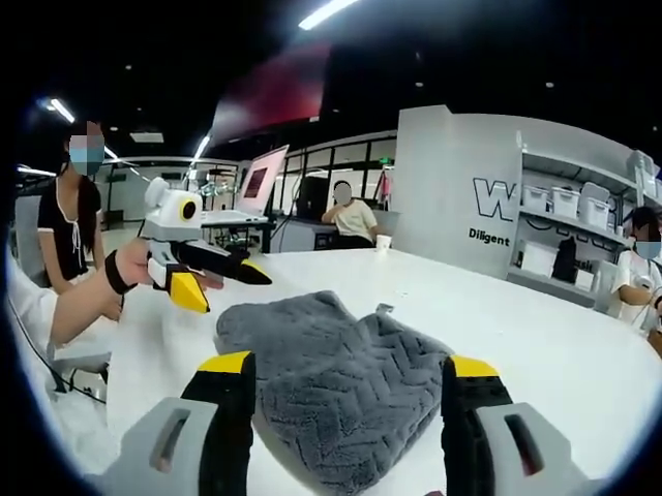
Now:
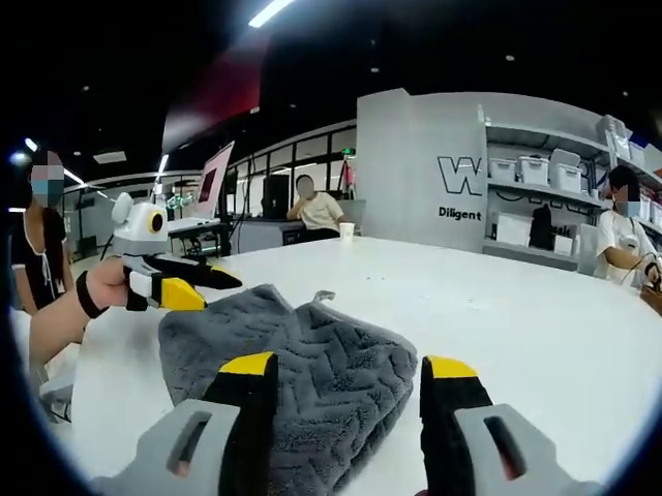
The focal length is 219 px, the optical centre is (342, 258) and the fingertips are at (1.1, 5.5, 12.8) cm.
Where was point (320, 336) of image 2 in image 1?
[386, 342]
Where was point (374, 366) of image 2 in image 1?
[429, 369]
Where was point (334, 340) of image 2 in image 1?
[399, 346]
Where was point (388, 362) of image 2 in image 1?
[438, 366]
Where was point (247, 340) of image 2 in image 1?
[315, 339]
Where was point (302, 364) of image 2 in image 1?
[374, 363]
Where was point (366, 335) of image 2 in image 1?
[424, 344]
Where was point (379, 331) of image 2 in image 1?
[433, 341]
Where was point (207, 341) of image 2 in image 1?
[278, 337]
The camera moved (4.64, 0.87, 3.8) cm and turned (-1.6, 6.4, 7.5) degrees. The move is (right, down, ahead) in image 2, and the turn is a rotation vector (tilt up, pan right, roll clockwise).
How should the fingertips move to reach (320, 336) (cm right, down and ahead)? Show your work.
In image 1: (386, 342)
Lens distortion: too large to triangulate
Estimated depth ≈ 16.2 cm
Right of the camera ≈ -1.8 cm
Down from the camera ≈ 6.1 cm
From the fingertips = (right, down, depth) - fingertips = (-1.8, 6.1, 16.2) - (1.1, 5.5, 12.8) = (-2.9, 0.6, 3.4) cm
Between the fingers? no
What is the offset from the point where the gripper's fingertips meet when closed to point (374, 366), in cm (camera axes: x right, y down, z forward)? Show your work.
In image 1: (429, 369)
Lens distortion: too large to triangulate
Estimated depth ≈ 13.4 cm
Right of the camera ≈ 2.2 cm
Down from the camera ≈ 7.3 cm
From the fingertips = (right, down, depth) - fingertips = (2.2, 7.3, 13.4) - (1.1, 5.5, 12.8) = (1.1, 1.8, 0.6) cm
Between the fingers? maybe
